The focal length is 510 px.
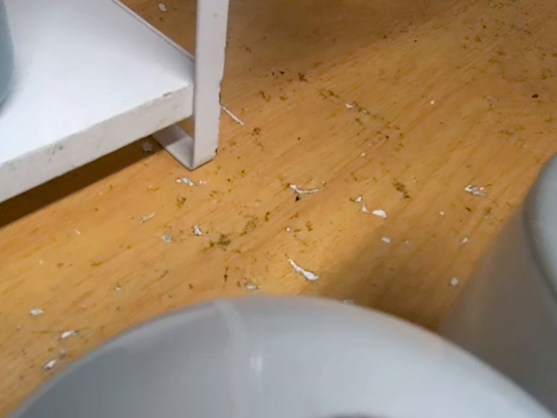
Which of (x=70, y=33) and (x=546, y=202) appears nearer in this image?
(x=546, y=202)

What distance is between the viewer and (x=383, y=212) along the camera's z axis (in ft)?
0.66

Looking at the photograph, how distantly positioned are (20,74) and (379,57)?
184 mm

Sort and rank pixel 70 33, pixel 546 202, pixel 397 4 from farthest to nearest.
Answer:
1. pixel 397 4
2. pixel 70 33
3. pixel 546 202

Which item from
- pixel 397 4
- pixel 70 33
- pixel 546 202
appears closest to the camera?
pixel 546 202

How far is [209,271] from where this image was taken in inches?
6.52

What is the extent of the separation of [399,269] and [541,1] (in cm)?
27.6

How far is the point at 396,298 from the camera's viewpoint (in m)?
0.17

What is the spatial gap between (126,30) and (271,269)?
95mm

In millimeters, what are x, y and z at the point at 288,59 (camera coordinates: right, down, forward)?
(4, -69, 264)

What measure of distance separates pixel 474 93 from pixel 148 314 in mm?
202

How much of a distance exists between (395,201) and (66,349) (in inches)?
5.15

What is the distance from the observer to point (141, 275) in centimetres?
15.9

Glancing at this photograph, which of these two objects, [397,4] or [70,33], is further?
[397,4]

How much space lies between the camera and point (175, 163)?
0.647ft

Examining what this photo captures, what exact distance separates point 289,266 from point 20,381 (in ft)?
0.29

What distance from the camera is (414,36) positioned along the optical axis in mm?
303

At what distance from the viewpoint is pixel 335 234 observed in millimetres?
187

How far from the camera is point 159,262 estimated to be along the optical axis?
164 mm

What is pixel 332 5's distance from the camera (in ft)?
1.03

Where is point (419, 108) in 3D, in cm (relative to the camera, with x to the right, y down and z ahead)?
(6.7, -4.4, 25.4)

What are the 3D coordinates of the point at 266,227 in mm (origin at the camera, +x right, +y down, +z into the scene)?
(-5, 7, 184)
